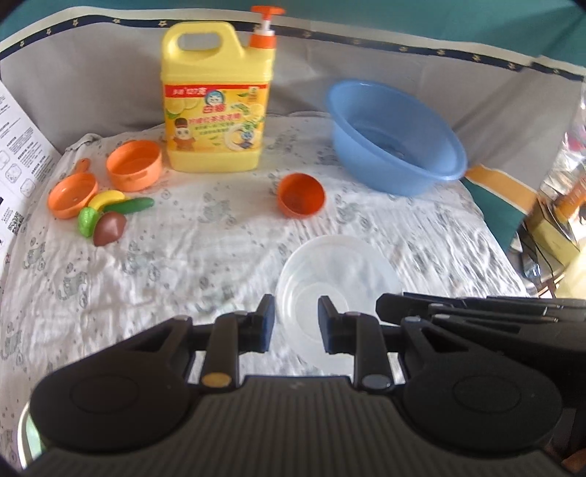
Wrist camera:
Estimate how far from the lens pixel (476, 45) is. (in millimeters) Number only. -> 364
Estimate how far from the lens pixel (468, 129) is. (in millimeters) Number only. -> 524
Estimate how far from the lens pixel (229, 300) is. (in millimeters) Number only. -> 281
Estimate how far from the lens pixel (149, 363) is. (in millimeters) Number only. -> 61
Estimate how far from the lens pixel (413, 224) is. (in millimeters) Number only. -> 409
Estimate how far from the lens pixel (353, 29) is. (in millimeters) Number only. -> 376
